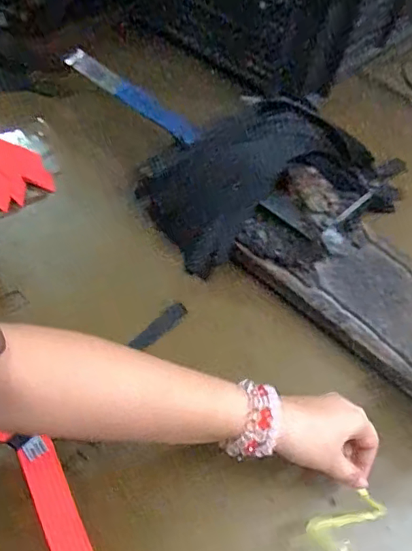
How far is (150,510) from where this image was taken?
1.358 feet

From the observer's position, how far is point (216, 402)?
0.362 meters

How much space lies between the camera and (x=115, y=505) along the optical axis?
411 mm

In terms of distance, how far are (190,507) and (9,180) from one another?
1.483ft

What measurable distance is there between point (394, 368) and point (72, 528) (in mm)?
351

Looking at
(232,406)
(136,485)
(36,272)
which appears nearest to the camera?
(232,406)

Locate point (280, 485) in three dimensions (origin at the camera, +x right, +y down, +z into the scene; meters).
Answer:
(0.068, 0.190, 0.442)

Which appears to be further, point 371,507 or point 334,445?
point 371,507

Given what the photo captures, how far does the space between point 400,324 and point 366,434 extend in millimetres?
176

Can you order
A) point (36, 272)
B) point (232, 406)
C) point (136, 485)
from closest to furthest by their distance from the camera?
point (232, 406)
point (136, 485)
point (36, 272)

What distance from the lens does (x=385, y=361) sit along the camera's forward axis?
0.534m

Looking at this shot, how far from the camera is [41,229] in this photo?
2.064 ft

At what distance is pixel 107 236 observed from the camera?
0.629 m

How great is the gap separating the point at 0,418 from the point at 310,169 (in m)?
0.427

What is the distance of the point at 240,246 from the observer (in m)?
0.606

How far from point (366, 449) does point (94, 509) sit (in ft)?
0.789

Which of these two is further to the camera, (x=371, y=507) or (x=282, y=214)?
(x=282, y=214)

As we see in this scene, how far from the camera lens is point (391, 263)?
61.8cm

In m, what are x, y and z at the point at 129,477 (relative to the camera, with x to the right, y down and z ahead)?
(-0.067, 0.179, 0.427)

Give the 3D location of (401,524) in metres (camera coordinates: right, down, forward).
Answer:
(0.178, 0.225, 0.444)

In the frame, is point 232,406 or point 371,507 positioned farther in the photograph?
point 371,507

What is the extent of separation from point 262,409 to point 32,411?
0.165m

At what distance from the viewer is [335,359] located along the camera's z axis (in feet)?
1.819
